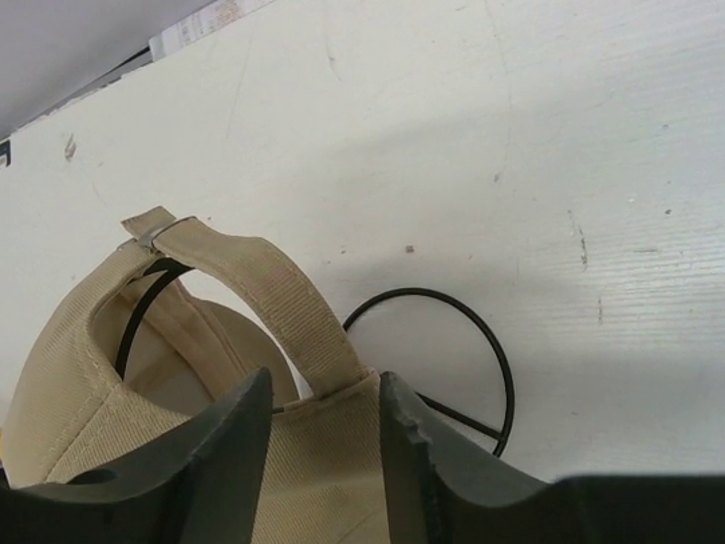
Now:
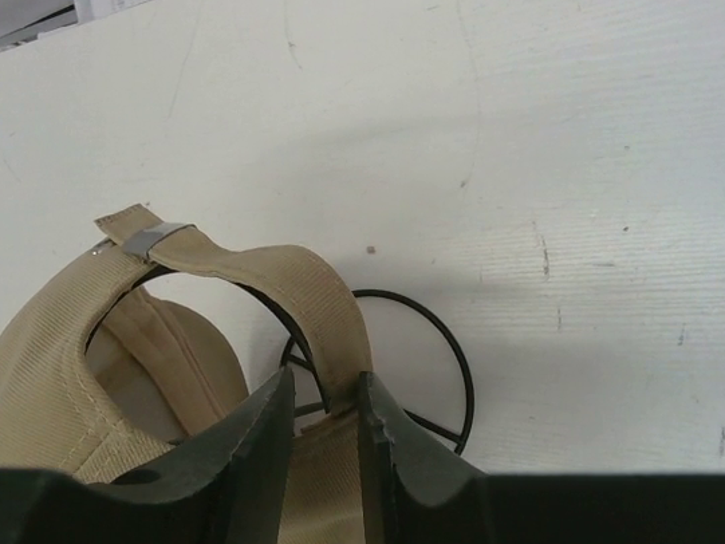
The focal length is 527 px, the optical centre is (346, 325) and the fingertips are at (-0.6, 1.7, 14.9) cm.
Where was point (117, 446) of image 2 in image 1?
[115, 407]
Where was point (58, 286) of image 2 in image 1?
[89, 278]
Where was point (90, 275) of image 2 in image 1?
[111, 266]
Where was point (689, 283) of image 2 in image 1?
out of view
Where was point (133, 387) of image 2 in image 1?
[178, 380]
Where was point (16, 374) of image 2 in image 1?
[45, 350]
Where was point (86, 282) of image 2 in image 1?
[107, 272]
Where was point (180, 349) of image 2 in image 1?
[220, 344]
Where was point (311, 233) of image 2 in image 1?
[354, 236]
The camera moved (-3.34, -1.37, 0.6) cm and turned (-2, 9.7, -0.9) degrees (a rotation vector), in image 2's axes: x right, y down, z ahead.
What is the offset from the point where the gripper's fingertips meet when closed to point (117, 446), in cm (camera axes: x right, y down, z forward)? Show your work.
Match in image 1: (115, 407)
Lens distortion: small
With the camera's turn undone = (115, 407) rotated by (2, -9.7, 0.9) degrees = (-1, 390)
Shift in x = -1 - 117 = -118 px
Pixels from centre = -1 - 346 = -347 px
Depth = (focal length * move right - pixels from centre * move ahead) / shift = (527 * (-3.34) - (-347) * 0.6) / (-118) = (-1760.18 - (-208.2)) / (-118) = -1551.98 / (-118) = 13.2 cm
Right of the camera = (x - centre x) * depth / focal length = (117 - 346) * 13.2 / 527 = -5.7 cm
Down from the camera = (y - centre y) * depth / focal length = (446 - 325) * 13.2 / 527 = 3.0 cm
From the fingertips = (right, down, depth) - fingertips = (-5.7, 3.0, 13.2) - (-0.6, 1.7, 14.9) = (-5.1, 1.3, -1.7) cm
Is that point where the fingertips would close? no
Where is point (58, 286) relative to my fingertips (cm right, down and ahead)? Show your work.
Match in image 1: (89, 278)
Lens distortion: small
With the camera's turn undone = (89, 278) rotated by (2, -9.7, 0.9) degrees = (-33, 248)
Shift in x = -33 - 58 = -91 px
Pixels from centre = -33 - 346 = -379 px
Depth = (focal length * move right - pixels from centre * move ahead) / shift = (527 * (-3.34) - (-379) * 0.6) / (-91) = (-1760.18 - (-227.4)) / (-91) = -1532.78 / (-91) = 16.8 cm
Right of the camera = (x - centre x) * depth / focal length = (58 - 346) * 16.8 / 527 = -9.2 cm
Down from the camera = (y - centre y) * depth / focal length = (286 - 325) * 16.8 / 527 = -1.2 cm
From the fingertips = (right, down, depth) - fingertips = (-9.2, -1.2, 16.8) - (-0.6, 1.7, 14.9) = (-8.6, -2.9, 1.9) cm
Is that point where the fingertips would close? no
